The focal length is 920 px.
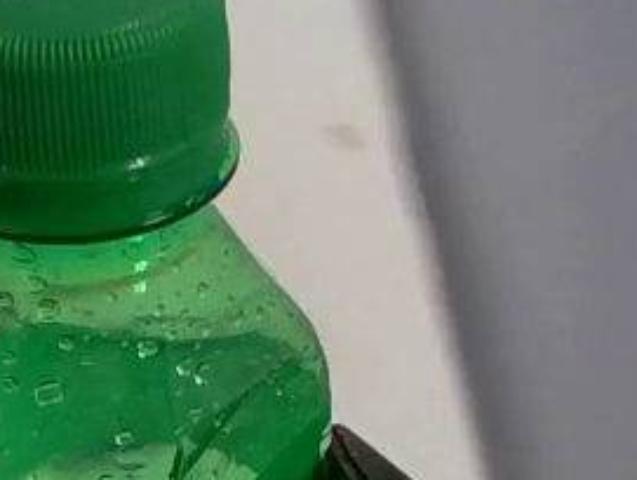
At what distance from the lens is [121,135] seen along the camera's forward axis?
9.1 centimetres

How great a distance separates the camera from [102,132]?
3.55 inches

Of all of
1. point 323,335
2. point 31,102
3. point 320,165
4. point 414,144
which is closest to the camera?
point 31,102

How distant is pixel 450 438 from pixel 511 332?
9.3 centimetres

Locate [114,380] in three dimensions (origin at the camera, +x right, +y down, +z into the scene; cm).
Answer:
(-2.3, 1.6, 10.2)

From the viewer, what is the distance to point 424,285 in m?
0.73

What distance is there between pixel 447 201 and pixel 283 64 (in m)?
0.17

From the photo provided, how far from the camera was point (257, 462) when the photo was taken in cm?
11.0

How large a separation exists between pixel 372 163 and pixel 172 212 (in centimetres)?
65.4

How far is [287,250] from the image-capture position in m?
0.67

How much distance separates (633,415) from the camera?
2.042 feet

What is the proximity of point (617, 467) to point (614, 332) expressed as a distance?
88 mm

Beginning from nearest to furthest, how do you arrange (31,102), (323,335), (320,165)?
1. (31,102)
2. (323,335)
3. (320,165)

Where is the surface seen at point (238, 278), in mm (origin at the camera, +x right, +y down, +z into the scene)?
(-10, 5, 112)

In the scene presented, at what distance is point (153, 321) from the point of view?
0.339ft

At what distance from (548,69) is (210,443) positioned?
0.64 metres

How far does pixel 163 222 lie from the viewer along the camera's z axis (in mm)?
100

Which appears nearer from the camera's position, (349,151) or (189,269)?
(189,269)

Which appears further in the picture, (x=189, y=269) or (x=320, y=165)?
(x=320, y=165)

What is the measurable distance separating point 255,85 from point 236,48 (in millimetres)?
33

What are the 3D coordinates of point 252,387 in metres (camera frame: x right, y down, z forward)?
(-0.008, 0.018, 0.110)

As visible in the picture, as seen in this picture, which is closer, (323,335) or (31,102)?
(31,102)

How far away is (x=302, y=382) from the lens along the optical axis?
0.386ft
